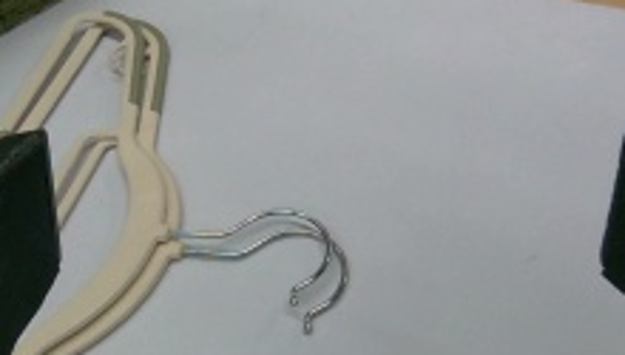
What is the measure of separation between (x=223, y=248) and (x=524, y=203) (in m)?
0.141

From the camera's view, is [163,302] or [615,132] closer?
[163,302]

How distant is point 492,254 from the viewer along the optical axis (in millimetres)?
275

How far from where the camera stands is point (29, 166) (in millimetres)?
83

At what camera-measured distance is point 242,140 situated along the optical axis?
343 millimetres

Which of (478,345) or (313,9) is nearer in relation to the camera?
(478,345)

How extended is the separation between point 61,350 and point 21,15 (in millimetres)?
317

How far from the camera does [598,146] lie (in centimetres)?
31.5

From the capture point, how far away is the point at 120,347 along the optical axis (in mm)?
256

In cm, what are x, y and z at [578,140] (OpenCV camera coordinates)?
(13.3, -1.9, 31.8)

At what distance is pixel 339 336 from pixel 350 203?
72mm

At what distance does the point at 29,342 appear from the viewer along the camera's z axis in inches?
9.99

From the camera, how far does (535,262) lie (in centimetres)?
27.0

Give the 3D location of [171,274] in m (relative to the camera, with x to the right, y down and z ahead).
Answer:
(-0.064, 0.044, 0.282)

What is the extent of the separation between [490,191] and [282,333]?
120 mm

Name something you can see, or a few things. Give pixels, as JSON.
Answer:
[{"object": "stacked hangers", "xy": [143, 160]}]

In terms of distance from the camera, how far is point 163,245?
0.949 feet

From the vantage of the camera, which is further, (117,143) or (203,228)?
(117,143)
